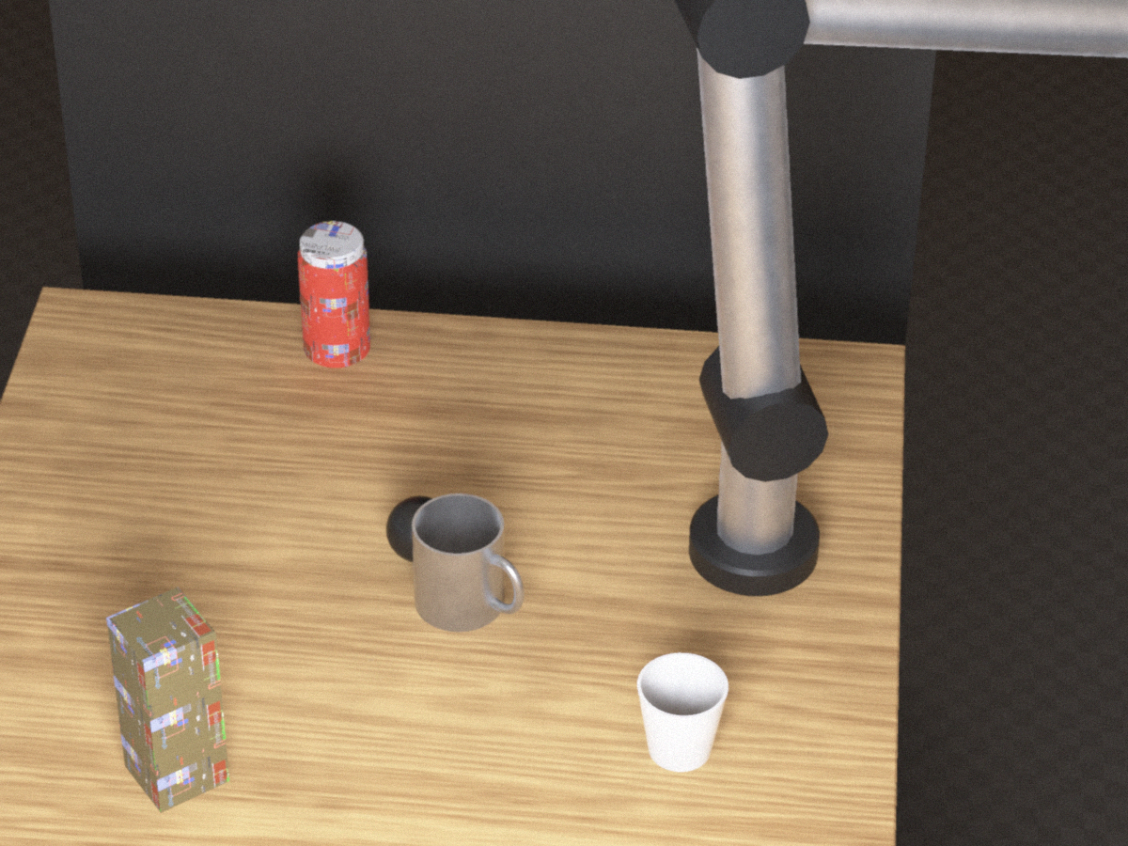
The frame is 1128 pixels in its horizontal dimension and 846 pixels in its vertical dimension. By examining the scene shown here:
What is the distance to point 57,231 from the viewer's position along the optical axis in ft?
14.723

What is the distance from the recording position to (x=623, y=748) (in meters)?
2.831

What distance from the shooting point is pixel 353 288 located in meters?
3.181

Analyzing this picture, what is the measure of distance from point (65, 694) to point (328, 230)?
0.596m

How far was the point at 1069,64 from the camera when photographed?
4846 mm

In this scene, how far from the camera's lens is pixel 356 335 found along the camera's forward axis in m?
3.223

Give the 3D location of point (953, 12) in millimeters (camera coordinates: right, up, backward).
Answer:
(335, 353, -2615)

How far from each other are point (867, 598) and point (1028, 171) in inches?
69.94

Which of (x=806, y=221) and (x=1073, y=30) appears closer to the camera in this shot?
(x=1073, y=30)

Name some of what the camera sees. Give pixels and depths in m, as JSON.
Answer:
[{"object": "mug", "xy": [462, 563], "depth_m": 2.887}, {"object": "jar", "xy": [334, 294], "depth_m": 3.176}]

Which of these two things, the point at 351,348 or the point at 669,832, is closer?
the point at 669,832

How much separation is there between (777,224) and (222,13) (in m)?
0.865

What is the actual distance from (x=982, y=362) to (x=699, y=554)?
4.537 feet

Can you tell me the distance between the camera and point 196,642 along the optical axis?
2663 mm

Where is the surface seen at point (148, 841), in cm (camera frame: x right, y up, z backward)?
(-37.4, -37.7, -273.9)

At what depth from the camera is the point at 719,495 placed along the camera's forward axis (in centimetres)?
297.8

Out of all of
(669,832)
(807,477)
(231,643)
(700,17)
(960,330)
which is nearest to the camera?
(700,17)

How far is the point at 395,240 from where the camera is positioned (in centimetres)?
350.0
